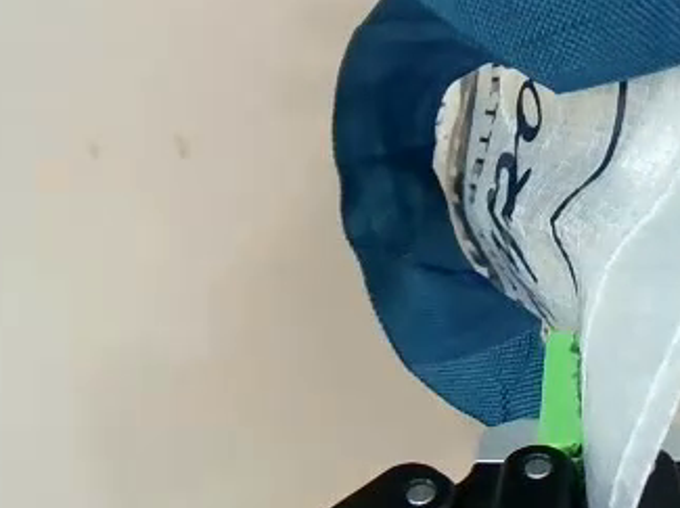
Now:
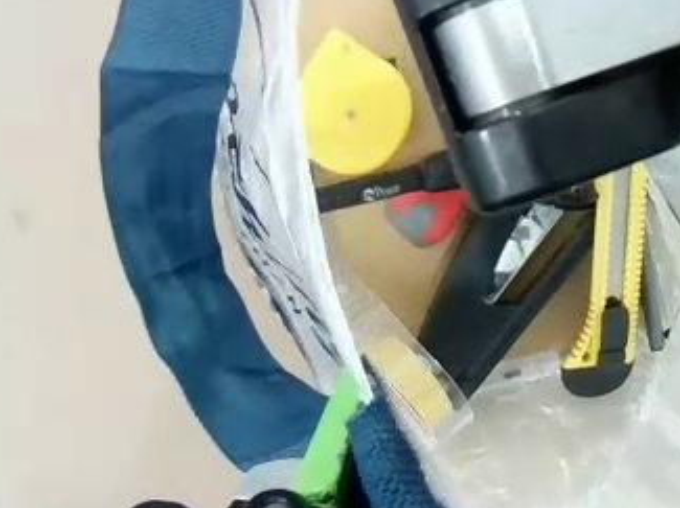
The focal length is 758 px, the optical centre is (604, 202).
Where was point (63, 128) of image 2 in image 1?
[236, 50]
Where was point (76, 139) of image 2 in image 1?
[250, 61]
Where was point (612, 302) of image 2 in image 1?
out of view
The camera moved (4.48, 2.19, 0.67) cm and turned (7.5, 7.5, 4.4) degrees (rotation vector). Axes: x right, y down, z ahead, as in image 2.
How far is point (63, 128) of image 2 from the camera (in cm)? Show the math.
Same point in image 1: (236, 50)
Lens distortion: too large to triangulate
Estimated depth ≈ 32.3 cm
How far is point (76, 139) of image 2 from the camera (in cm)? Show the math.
Same point in image 1: (250, 61)
Lens distortion: too large to triangulate
Estimated depth ≈ 32.6 cm
